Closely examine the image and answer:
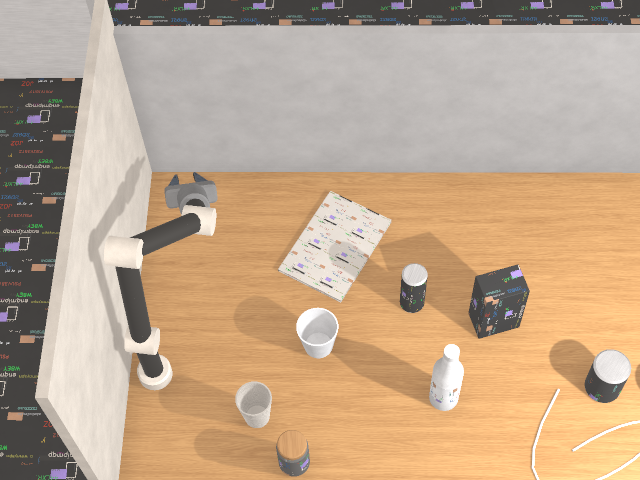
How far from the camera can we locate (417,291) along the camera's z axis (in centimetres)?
238.4

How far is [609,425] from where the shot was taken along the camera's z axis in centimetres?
234.0

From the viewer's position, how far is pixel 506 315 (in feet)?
7.795

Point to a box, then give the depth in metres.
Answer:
[498,301], 2.303 metres

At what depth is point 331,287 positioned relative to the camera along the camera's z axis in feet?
8.203

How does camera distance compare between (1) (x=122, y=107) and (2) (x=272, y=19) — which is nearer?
(1) (x=122, y=107)

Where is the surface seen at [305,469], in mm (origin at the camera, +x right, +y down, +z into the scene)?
(-29, 455, 2292)

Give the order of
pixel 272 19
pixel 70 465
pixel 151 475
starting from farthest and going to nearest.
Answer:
pixel 272 19 > pixel 70 465 > pixel 151 475

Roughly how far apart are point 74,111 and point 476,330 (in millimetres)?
1803

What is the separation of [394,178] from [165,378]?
699mm

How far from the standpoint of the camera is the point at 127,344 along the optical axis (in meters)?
2.243

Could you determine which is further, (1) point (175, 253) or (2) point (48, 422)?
(2) point (48, 422)

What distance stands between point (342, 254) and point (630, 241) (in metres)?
0.635

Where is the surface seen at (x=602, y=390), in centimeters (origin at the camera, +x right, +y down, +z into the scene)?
(56.4, 30.0, 230.9)

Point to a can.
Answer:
(413, 287)

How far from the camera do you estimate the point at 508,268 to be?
7.639 feet

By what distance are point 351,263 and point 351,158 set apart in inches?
9.75

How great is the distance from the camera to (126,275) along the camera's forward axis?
6.804 ft

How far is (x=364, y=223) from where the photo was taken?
2.577 metres
